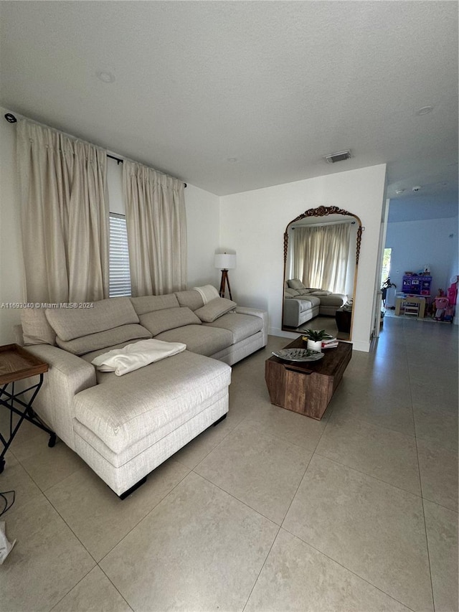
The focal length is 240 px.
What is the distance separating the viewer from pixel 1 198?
208cm

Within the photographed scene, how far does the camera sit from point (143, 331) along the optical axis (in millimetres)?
2412

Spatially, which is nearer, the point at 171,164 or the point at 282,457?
the point at 282,457

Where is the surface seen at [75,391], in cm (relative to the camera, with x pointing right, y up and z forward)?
(-92, -51, 142)

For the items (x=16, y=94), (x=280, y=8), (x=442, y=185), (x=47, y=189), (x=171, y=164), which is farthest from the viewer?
(x=442, y=185)

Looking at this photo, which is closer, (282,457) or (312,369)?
(282,457)

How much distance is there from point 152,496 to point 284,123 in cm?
304

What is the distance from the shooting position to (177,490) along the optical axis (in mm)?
1336

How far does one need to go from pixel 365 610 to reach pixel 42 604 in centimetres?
118

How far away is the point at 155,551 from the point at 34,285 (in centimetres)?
235

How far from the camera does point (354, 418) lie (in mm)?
1966

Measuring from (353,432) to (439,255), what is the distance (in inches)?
270

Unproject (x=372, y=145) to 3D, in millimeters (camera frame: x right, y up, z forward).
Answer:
(1568, 1760, 2598)

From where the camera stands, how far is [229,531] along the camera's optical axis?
3.70ft

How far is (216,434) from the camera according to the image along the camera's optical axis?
1.78 metres

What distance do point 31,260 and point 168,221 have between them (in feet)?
5.71

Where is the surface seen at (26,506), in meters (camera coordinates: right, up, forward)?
(-1.05, -1.04, 1.23)

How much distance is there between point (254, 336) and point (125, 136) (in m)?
2.72

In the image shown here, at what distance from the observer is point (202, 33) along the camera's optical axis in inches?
53.9

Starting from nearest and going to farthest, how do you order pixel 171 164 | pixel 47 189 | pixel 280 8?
pixel 280 8 → pixel 47 189 → pixel 171 164

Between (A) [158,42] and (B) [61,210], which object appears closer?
(A) [158,42]

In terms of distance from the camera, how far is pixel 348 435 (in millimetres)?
1767

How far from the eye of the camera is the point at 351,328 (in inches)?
142
